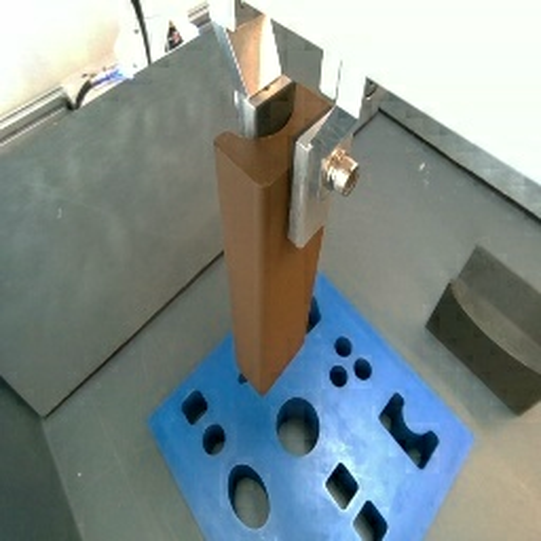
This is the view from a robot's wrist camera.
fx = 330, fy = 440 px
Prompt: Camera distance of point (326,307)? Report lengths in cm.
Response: Looks like 38.2 centimeters.

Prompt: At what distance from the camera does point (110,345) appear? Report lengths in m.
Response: I'd say 0.415 meters.

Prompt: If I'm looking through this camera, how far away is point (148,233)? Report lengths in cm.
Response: Roughly 41.5 centimeters.

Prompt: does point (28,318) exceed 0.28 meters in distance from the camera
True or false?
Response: True

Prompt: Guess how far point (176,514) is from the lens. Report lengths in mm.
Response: Roughly 341 millimeters from the viewpoint.

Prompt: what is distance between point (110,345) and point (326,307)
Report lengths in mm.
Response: Straight line: 270 millimeters.

